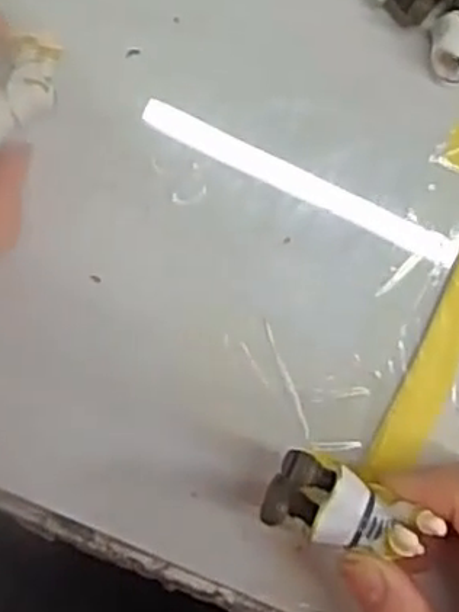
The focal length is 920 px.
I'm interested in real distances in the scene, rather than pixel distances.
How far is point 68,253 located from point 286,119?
0.274 feet

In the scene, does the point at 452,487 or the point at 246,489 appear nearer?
the point at 452,487

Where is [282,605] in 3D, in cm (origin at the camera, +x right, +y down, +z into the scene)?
(1.8, 9.6, 31.4)

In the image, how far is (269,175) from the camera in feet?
0.990

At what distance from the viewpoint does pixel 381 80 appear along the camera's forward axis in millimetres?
303

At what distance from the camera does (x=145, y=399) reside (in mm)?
305

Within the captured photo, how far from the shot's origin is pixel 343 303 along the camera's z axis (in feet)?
1.005

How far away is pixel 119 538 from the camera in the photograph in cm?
31.1

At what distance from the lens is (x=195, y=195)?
30.0 cm

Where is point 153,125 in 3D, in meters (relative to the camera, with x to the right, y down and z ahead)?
(-0.025, -0.059, 0.296)

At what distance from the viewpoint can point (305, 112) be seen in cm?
30.5

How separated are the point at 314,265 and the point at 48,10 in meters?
0.120

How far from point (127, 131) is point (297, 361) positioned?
93mm

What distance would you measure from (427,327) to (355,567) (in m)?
0.081

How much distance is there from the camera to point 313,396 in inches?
12.08

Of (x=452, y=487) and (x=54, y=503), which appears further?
(x=54, y=503)

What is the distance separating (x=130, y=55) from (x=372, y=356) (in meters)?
0.127

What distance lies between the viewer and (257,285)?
305mm

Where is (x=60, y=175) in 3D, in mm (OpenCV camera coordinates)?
(-53, -42, 294)

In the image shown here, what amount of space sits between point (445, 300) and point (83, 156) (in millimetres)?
128
